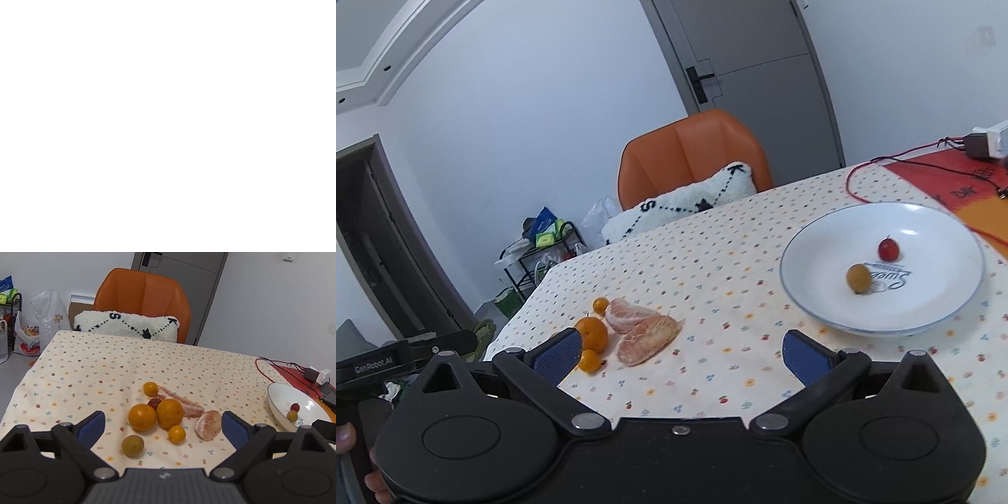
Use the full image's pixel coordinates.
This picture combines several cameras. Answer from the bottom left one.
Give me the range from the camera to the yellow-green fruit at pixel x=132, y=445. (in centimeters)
22.5
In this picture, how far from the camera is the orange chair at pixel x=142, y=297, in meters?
0.956
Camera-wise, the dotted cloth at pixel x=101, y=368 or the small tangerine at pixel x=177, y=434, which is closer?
small tangerine
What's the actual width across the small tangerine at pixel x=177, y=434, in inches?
1.0
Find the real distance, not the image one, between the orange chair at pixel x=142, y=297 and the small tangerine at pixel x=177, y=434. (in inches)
32.4
